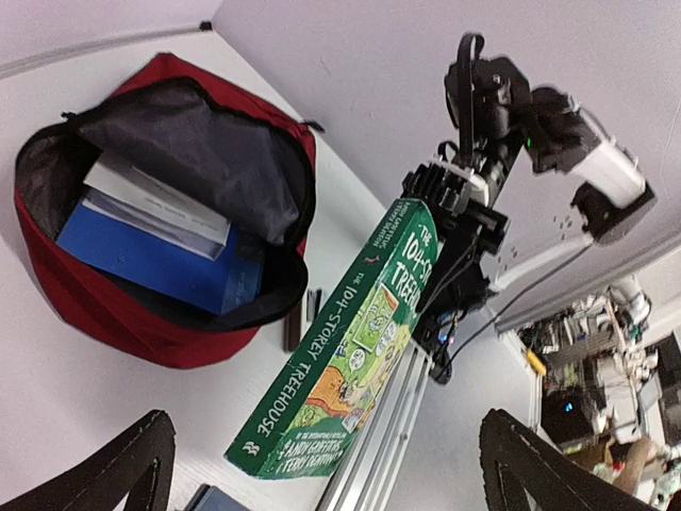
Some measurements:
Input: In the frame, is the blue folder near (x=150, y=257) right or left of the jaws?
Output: Left.
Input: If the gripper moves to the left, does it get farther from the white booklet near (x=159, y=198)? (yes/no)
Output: No.
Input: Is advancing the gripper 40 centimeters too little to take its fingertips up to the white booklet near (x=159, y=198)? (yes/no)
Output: No.
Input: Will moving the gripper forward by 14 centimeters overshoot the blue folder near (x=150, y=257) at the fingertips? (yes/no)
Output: No.
